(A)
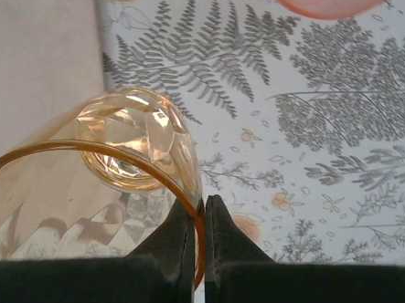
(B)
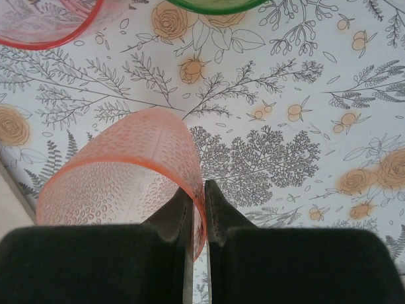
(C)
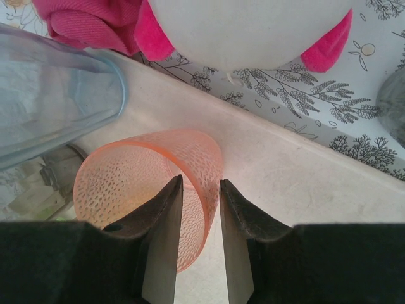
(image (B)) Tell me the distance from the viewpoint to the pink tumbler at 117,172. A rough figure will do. 6 inches
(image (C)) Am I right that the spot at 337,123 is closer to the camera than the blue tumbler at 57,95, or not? No
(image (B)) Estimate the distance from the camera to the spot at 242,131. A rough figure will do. 9 inches
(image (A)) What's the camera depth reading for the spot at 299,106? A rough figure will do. 11 inches
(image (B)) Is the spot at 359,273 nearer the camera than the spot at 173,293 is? Yes
